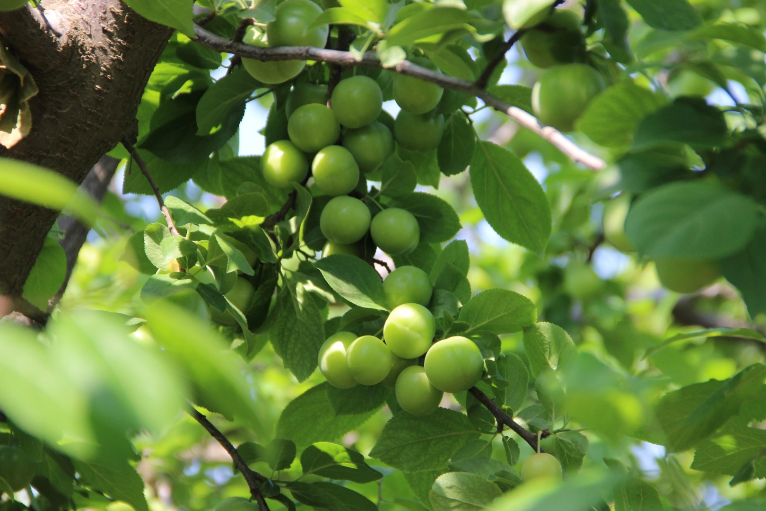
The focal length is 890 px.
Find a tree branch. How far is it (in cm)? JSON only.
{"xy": [408, 71], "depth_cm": 53.1}
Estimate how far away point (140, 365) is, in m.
0.326
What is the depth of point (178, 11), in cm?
54.9
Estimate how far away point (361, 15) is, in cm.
55.4
